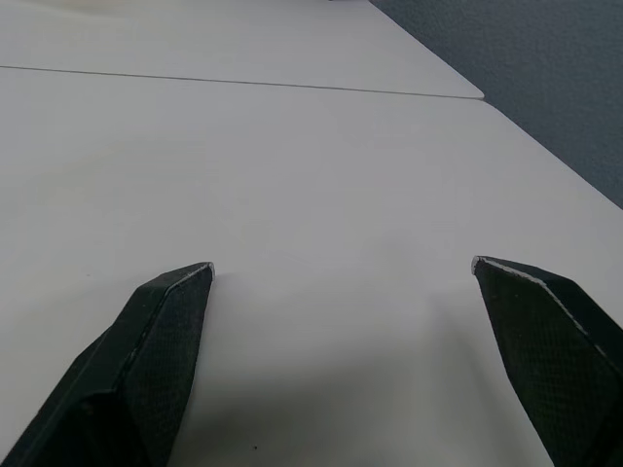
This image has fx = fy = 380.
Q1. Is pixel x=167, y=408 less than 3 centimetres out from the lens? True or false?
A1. false

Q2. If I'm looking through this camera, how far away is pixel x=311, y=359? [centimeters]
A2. 10.1 centimetres

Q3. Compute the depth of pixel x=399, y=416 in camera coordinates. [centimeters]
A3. 9.4 centimetres

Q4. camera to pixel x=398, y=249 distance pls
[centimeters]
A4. 13.4 centimetres

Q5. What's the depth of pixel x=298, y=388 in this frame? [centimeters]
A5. 9.4 centimetres

